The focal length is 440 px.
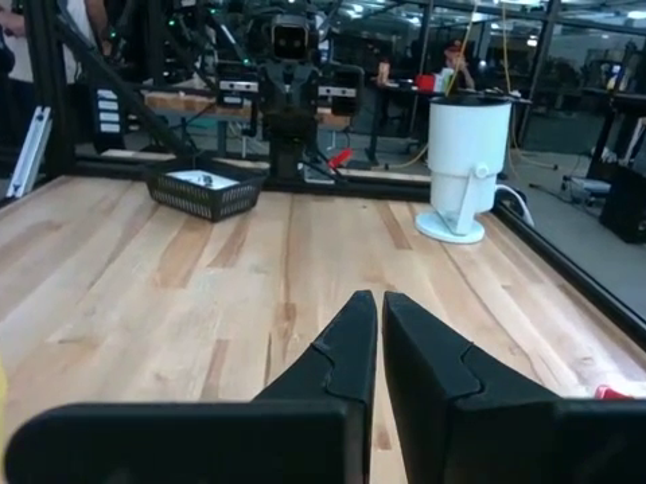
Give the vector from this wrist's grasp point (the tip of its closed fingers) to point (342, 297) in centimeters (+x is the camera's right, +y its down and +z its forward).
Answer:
(0.4, 4.0, 34.7)

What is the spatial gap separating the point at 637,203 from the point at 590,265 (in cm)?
81.3

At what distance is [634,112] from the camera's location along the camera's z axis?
340.7 cm

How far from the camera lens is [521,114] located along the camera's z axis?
458.4 cm

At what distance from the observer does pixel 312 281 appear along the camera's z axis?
18.89 inches

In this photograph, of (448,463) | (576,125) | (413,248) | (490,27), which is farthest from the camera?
(576,125)

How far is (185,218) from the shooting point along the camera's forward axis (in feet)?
2.001

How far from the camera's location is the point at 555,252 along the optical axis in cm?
57.8

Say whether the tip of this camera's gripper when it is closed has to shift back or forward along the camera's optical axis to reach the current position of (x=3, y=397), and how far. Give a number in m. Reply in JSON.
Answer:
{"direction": "forward", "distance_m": 0.135}

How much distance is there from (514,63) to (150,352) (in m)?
5.051

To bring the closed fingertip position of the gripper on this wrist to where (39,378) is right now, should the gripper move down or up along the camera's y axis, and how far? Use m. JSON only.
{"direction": "down", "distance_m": 0.080}

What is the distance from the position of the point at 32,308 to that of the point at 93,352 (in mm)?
92

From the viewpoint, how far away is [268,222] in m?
0.621

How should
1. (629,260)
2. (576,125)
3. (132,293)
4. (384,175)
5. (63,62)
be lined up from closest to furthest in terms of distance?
(132,293) → (63,62) → (384,175) → (629,260) → (576,125)

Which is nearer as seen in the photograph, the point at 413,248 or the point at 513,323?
the point at 513,323

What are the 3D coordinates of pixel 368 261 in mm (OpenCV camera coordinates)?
(56, 24, 536)

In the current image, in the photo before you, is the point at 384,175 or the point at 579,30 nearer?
the point at 384,175

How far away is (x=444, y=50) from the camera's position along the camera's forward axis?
417.1cm

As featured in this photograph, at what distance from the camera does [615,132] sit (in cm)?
392.5

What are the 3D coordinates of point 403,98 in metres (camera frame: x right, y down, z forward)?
(0.738, -1.318, 3.983)

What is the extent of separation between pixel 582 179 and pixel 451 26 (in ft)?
6.206

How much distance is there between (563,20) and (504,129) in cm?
505.5

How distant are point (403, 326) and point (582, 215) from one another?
4.013 meters

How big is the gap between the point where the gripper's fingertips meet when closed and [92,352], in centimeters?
31.9

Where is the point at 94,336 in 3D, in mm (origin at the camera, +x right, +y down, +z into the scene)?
(-186, 78, 367)

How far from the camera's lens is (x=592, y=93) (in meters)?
4.189

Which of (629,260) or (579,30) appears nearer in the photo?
(629,260)
